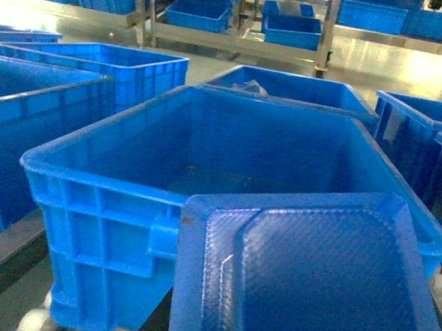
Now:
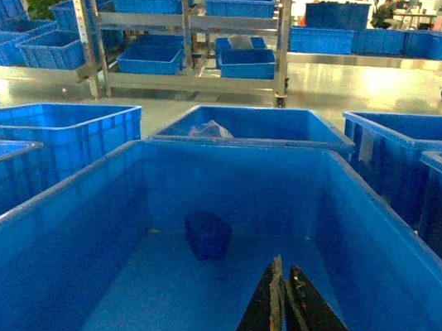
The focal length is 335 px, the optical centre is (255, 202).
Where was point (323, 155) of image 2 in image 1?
[347, 120]
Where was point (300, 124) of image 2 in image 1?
[334, 95]
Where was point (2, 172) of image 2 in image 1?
[83, 95]
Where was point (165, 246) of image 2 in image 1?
[201, 180]
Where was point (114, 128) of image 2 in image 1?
[165, 75]
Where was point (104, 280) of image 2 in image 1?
hidden
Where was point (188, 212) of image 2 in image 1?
[223, 155]
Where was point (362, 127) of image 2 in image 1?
[391, 107]
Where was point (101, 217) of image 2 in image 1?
[157, 142]
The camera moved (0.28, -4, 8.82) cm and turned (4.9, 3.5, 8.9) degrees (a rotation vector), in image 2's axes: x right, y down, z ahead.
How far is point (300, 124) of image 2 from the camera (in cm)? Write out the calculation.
In image 1: (334, 95)
Lens distortion: small
With the camera's turn undone = (334, 95) rotated by (-4.9, -3.5, -8.9) degrees = (296, 118)
Disparity in y = 118 − 124 = -6 px, too small to triangulate
Estimated depth ≈ 97.3 cm
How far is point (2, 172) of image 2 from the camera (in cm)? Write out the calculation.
In image 1: (83, 95)
Lens distortion: small
With the camera's turn undone = (83, 95) rotated by (-4.9, -3.5, -8.9) degrees = (47, 152)
Disparity in x = 47 − 2 = 45 px
Pixels from centre = 47 − 255 = -208 px
Depth = (focal length × move right − pixels from centre × move ahead) / disparity = (335 × 0.28 − (-208) × 8.82) / 45 = (93.8 − (-1834.56)) / 45 = 1928.36 / 45 = 42.9 cm
